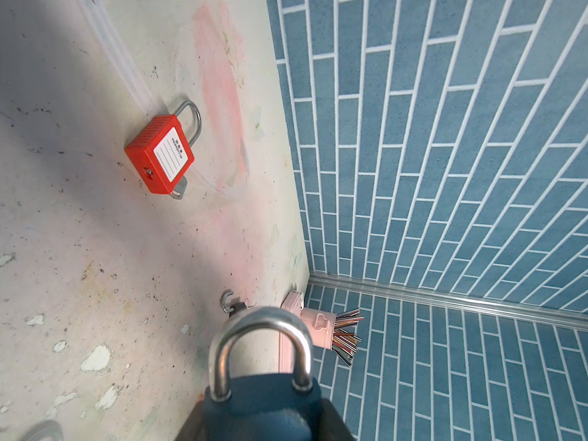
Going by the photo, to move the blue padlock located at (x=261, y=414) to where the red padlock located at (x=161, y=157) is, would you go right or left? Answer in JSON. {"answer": "left"}
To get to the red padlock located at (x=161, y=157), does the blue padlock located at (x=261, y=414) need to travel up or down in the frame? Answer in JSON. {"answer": "up"}
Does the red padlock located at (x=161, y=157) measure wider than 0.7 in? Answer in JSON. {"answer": true}
